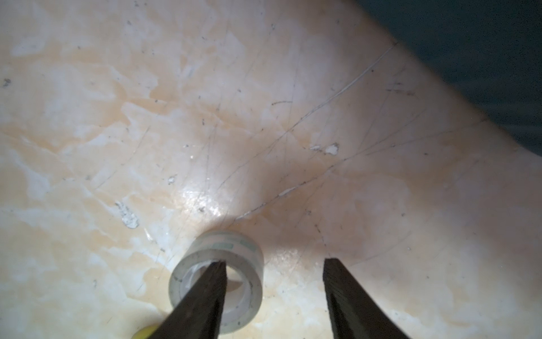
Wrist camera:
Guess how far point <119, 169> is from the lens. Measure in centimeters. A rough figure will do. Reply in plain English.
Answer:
Approximately 10 centimeters.
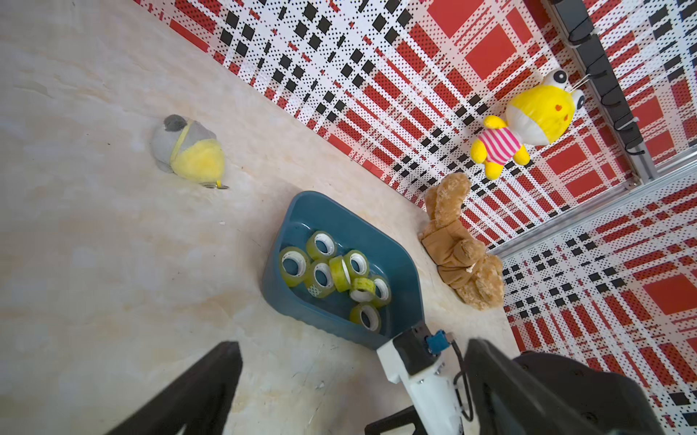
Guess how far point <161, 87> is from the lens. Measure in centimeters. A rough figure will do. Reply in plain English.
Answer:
Approximately 36 centimeters.
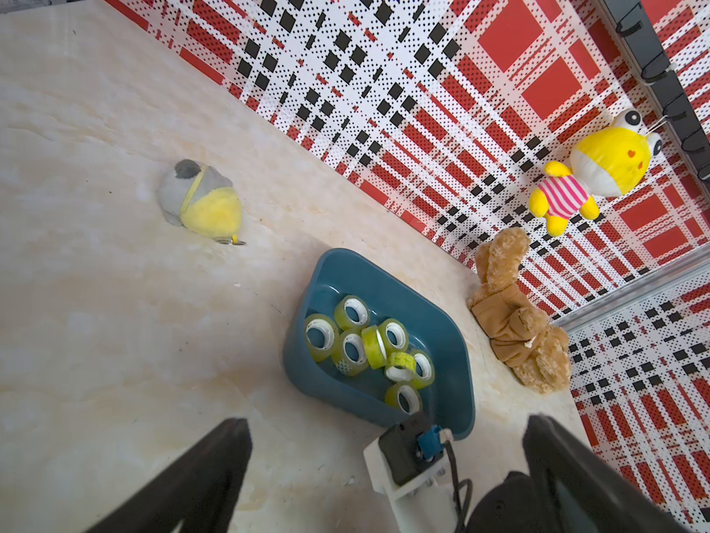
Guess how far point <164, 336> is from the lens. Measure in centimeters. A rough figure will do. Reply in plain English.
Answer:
Approximately 28 centimeters.
